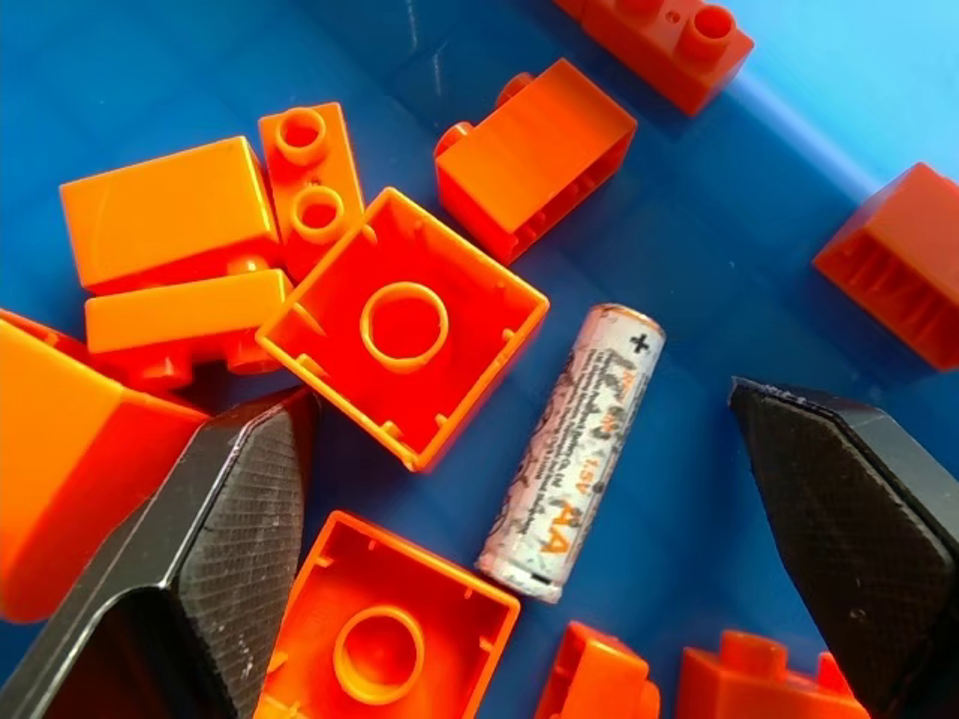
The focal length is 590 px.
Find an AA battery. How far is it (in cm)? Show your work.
Position in the image: (573, 450)
Edge pixels: (515, 588), (630, 310)
Apparent size = sqrt((630 - 515)^2 + (588 - 310)^2) = 301 px
Actual size ≈ 5.0 cm
Depth = focal length * actual size / apparent size = 590 * 5.0 / 301 = 9.8 cm
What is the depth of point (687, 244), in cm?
11.8
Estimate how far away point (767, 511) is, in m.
0.088
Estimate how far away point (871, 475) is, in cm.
6.6
